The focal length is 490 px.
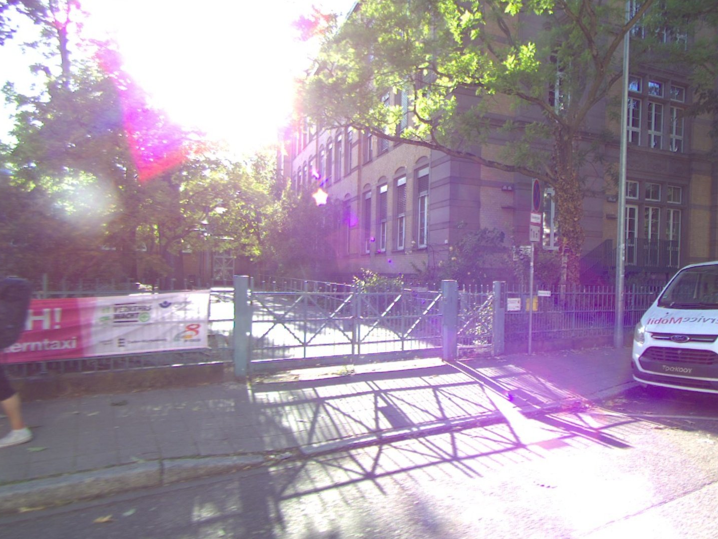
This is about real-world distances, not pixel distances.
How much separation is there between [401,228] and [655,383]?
1558 cm

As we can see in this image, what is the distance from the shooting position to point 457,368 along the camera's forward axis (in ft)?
25.2

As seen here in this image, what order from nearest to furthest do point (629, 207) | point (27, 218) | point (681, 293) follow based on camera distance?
point (27, 218)
point (681, 293)
point (629, 207)

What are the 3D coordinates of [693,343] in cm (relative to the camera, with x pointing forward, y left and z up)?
(561, -406, -86)

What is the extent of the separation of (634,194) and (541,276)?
13.0 metres

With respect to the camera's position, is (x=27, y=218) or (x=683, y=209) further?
(x=683, y=209)

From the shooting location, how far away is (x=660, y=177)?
20.1 metres

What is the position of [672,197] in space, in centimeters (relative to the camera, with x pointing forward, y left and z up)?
(2095, -1407, 314)

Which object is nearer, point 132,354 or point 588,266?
point 132,354

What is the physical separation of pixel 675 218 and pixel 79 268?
22.5m

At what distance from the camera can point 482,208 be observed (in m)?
17.1

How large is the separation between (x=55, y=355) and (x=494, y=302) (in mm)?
6629

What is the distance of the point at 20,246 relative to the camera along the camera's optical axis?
5.88 meters

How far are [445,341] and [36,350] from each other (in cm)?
565

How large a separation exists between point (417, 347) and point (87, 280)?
480 centimetres

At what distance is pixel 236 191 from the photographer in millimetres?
9107

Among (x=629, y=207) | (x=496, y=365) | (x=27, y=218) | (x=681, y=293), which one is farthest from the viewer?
(x=629, y=207)

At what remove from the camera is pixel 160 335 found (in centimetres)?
636

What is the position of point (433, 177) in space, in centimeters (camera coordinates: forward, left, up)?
(1758, -269, 315)

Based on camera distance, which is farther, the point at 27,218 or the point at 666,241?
the point at 666,241

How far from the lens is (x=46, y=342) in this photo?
587cm

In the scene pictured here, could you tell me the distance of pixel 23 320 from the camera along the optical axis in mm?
4458

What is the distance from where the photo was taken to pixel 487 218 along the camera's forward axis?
56.3 ft
